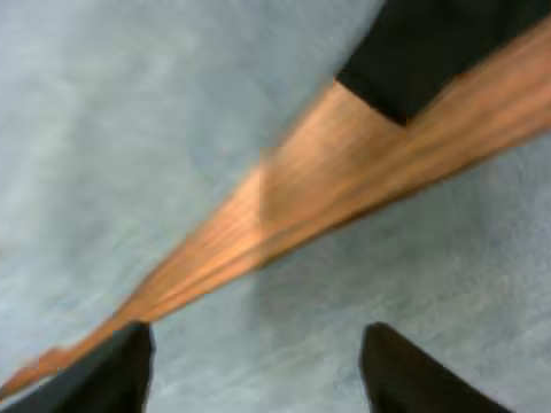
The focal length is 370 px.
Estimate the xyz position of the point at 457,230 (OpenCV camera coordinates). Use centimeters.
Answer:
(7.8, 1.0, 16.4)

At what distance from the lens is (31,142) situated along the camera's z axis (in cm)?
18.3

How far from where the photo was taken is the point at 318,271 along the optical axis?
0.179 m

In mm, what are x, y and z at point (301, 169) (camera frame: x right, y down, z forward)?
(11, -17, 167)

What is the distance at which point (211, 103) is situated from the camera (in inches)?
6.50

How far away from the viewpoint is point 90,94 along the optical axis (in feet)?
0.564

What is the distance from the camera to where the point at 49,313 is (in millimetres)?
211

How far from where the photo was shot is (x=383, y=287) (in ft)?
0.578

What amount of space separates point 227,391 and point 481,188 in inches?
6.48

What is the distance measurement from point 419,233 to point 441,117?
50mm

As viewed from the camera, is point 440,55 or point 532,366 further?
point 532,366

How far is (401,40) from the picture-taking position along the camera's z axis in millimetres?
146

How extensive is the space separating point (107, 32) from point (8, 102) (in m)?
0.066

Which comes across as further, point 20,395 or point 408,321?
point 20,395

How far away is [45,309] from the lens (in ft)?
0.690

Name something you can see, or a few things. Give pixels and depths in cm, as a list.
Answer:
- dark cloth (432,46): 14.5 cm

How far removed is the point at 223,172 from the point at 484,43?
0.117 metres

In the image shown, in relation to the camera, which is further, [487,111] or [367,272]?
[367,272]
